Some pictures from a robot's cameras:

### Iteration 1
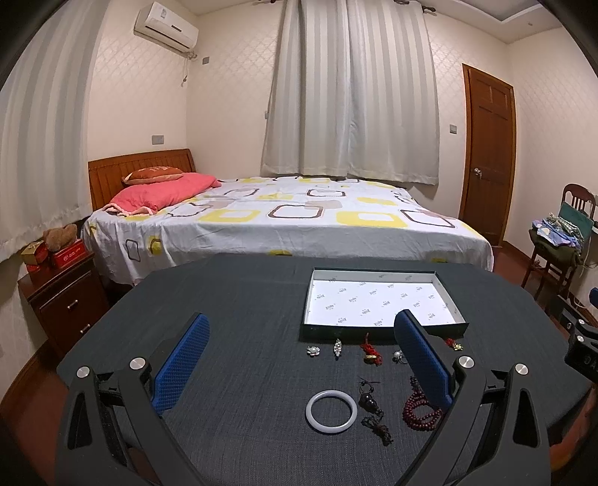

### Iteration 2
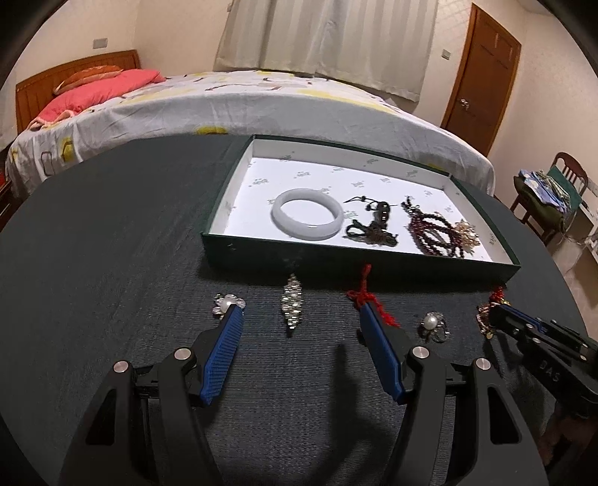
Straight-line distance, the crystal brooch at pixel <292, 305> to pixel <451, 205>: 31.0 cm.
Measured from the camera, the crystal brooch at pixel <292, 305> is 14.3 cm away.
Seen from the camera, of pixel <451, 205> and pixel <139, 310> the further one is pixel <451, 205>.
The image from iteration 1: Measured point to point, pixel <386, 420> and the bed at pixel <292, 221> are 70.1 cm apart.
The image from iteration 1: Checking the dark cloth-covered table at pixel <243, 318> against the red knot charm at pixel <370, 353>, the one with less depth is the red knot charm.
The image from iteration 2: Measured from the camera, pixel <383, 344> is 8.3 cm away.
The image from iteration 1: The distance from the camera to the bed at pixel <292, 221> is 82.8 cm.
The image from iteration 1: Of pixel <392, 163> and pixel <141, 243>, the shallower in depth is pixel <141, 243>.
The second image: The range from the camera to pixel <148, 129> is 41.4 cm.
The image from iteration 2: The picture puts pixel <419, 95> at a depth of 143.7 cm.
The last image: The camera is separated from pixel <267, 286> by 15.8 cm.
